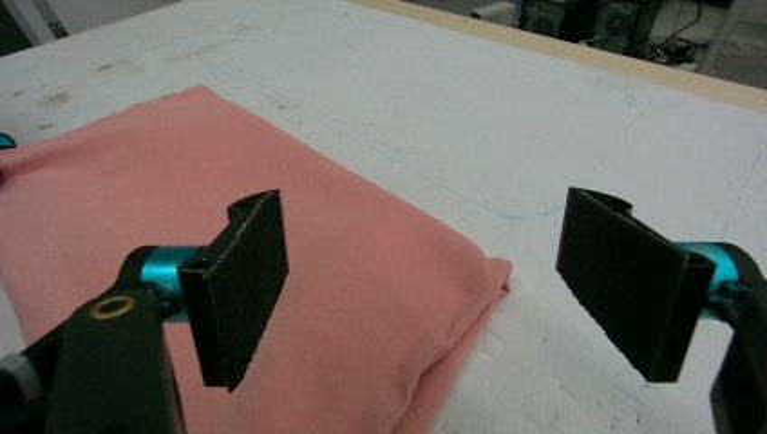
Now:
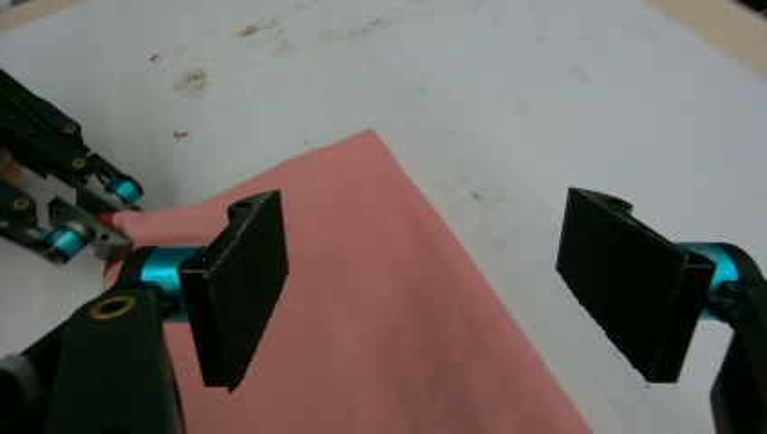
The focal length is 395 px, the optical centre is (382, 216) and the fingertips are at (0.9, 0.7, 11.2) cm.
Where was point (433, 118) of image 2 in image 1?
[249, 81]
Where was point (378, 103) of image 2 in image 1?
[210, 81]
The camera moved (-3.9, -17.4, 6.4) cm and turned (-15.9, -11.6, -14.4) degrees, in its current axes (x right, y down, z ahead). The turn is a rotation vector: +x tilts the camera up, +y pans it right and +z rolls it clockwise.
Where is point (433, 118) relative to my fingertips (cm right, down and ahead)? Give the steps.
Match in image 1: (249, 81)
Lens distortion: small
Without the rotation = (249, 81) rotated by (15.9, 11.6, 14.4) degrees = (375, -72)
Parallax in y = -72 - 118 = -190 px
Pixels from centre = -72 - 216 = -288 px
Depth = (focal length * move down - pixels from centre * move ahead) / parallax = (395 * (-17.4) - (-288) * 6.4) / (-190) = (-6873 - (-1843.2)) / (-190) = -5029.8 / (-190) = 26.5 cm
Right of the camera = (x - centre x) * depth / focal length = (433 - 382) * 26.5 / 395 = 3.4 cm
Down from the camera = (y - centre y) * depth / focal length = (118 - 216) * 26.5 / 395 = -6.6 cm
From the fingertips = (right, down, depth) - fingertips = (3.4, -6.6, 26.5) - (0.9, 0.7, 11.2) = (2.5, -7.3, 15.3) cm
Between the fingers? no
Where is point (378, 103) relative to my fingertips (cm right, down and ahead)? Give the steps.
Match in image 1: (210, 81)
Lens distortion: small
Without the rotation = (210, 81) rotated by (15.9, 11.6, 14.4) degrees = (335, -79)
Parallax in y = -79 - 103 = -182 px
Pixels from centre = -79 - 216 = -295 px
Depth = (focal length * move down - pixels from centre * move ahead) / parallax = (395 * (-17.4) - (-295) * 6.4) / (-182) = (-6873 - (-1888)) / (-182) = -4985 / (-182) = 27.4 cm
Right of the camera = (x - centre x) * depth / focal length = (378 - 382) * 27.4 / 395 = -0.3 cm
Down from the camera = (y - centre y) * depth / focal length = (103 - 216) * 27.4 / 395 = -7.8 cm
From the fingertips = (right, down, depth) - fingertips = (-0.3, -7.8, 27.4) - (0.9, 0.7, 11.2) = (-1.2, -8.5, 16.2) cm
Between the fingers? no
